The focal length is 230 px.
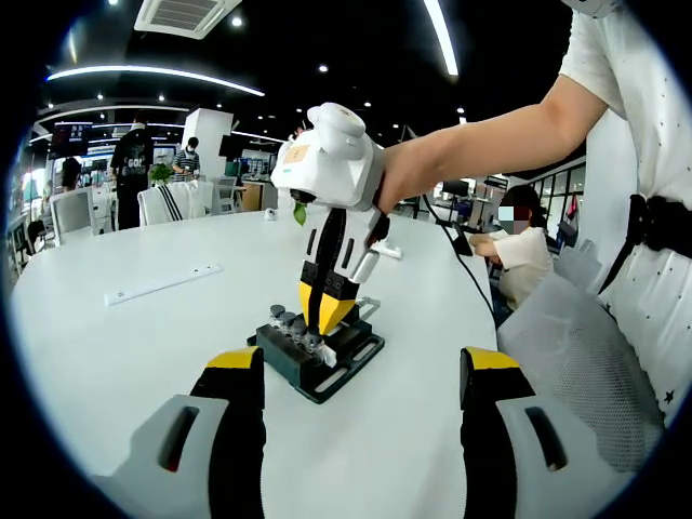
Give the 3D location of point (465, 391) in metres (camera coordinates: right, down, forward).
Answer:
(0.048, 0.061, 0.077)

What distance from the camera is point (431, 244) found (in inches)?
41.12

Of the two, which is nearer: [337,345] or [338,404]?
[338,404]

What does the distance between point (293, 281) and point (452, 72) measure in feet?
9.854

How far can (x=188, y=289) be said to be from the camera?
35.2 cm

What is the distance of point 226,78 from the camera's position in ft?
8.494

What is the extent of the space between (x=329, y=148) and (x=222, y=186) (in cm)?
315.1

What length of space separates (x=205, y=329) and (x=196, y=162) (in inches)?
154.14

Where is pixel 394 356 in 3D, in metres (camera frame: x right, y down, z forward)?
(0.055, 0.147, 0.294)

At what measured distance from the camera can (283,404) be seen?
0.623 feet

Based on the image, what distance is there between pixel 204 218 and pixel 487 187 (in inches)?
238.83

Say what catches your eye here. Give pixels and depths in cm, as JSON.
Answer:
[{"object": "small dark vise", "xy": [324, 366], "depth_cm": 23.4}, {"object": "power strip", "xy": [162, 283], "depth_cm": 33.6}]

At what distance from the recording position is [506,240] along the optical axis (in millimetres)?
890

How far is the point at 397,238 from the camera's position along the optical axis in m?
1.051

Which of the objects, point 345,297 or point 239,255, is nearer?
point 345,297

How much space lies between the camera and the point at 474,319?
1.349ft

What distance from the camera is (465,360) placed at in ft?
0.300
